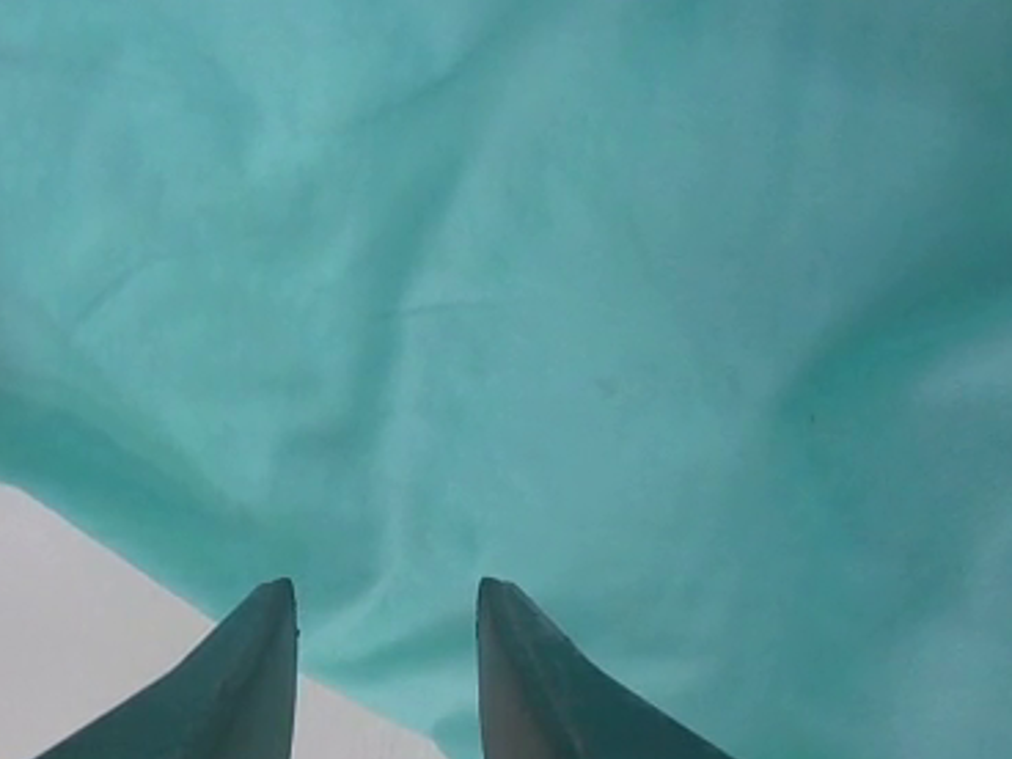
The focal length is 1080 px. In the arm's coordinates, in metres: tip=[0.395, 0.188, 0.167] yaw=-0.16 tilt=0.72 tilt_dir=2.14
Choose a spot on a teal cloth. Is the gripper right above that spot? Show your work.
Teal cloth: at (611, 218)
Spot straight below the gripper: (687, 364)
Error right in the image ≈ -0.022 m
Error up in the image ≈ 0.035 m
Image right, in the arm's axes = (cos(yaw), sin(yaw)) = (cos(-0.16), sin(-0.16)) = (0.987, -0.159)
Image up, in the arm's axes = (-sin(yaw), cos(yaw)) = (0.159, 0.987)
Move = error right × image right + error up × image up = -0.022 × (0.987, -0.159) + 0.035 × (0.159, 0.987) = (-0.016, 0.038) m
Goal = tip + move = (0.395, 0.188) + (-0.016, 0.038) = (0.379, 0.226) m
Distance to move = √((-0.016)² + 0.038²) = 0.041 m
Lined up (within 0.02 m)? 0.041 ≥ 0.02, so no
